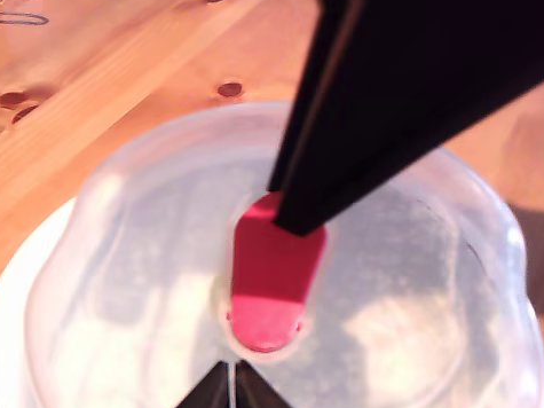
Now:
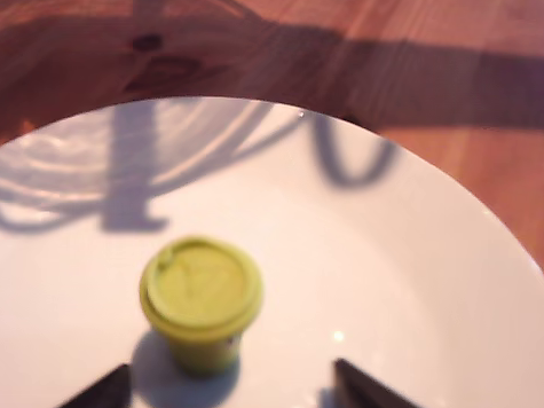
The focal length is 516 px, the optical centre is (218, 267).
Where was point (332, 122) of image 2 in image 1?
hidden
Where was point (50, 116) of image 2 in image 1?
hidden
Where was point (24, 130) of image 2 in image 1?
hidden
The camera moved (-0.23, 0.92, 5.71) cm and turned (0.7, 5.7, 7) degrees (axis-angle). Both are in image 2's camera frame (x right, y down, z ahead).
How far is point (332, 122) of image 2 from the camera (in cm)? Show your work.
Same point in image 1: hidden, so can't triangulate
Depth ≈ 19.0 cm
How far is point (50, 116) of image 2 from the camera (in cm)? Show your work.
Same point in image 1: hidden, so can't triangulate
Depth ≈ 22.7 cm
